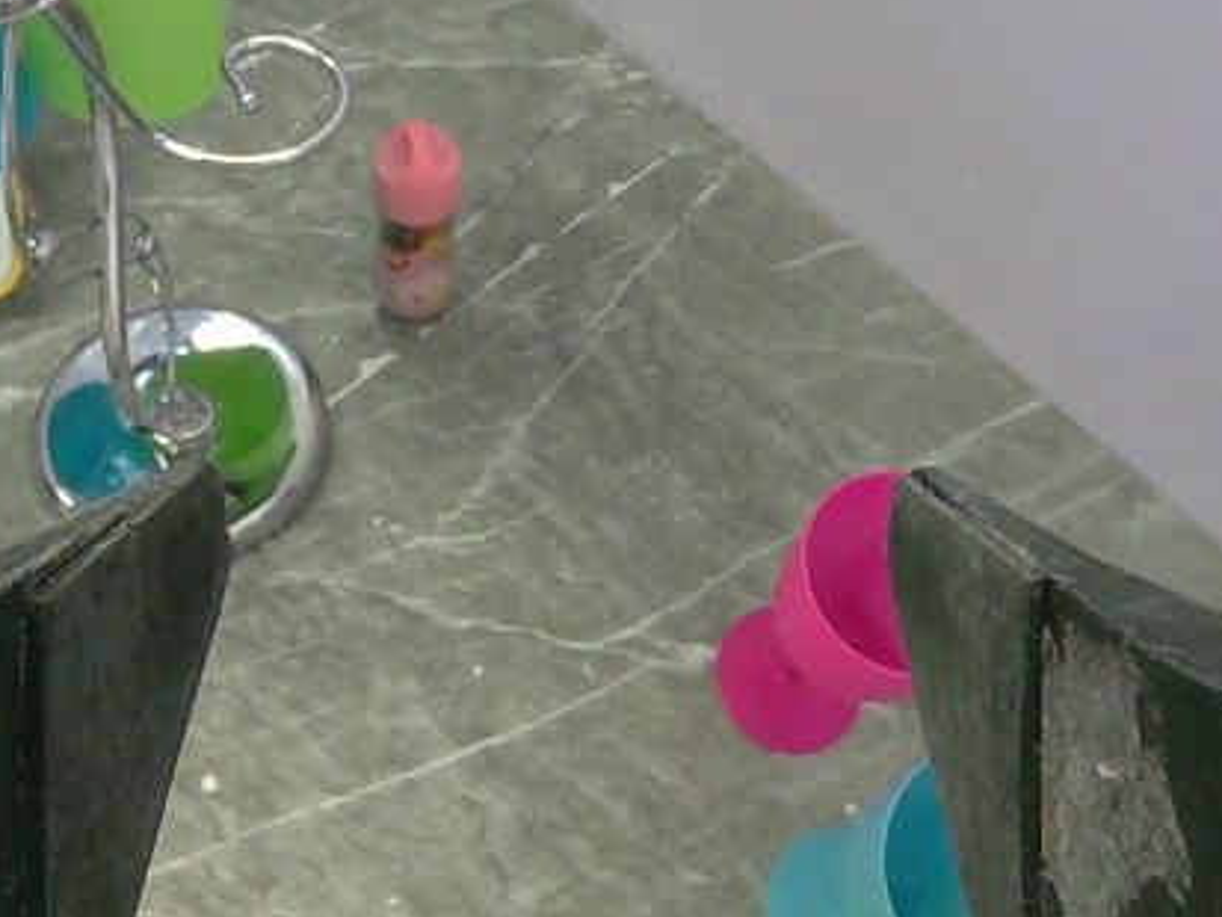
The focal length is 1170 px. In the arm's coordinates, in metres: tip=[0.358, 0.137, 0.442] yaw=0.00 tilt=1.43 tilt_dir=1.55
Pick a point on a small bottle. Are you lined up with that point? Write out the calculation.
Small bottle: at (418, 161)
Spot straight below the gripper: (466, 879)
Error right in the picture ≈ -0.045 m
Error up in the picture ≈ 0.298 m
Picture right, in the arm's axes = (cos(yaw), sin(yaw)) = (cos(0.00), sin(0.00)) = (1.000, 0.000)
Picture up, in the arm's axes = (-sin(yaw), cos(yaw)) = (0.000, 1.000)
Move = error right × picture right + error up × picture up = -0.045 × (1.000, 0.000) + 0.298 × (0.000, 1.000) = (-0.045, 0.298) m
Target = tip + move = (0.358, 0.137) + (-0.045, 0.298) = (0.313, 0.435) m
Distance to move = √((-0.045)² + 0.298²) = 0.301 m
Lined up (within 0.02 m)? 0.301 ≥ 0.02, so no
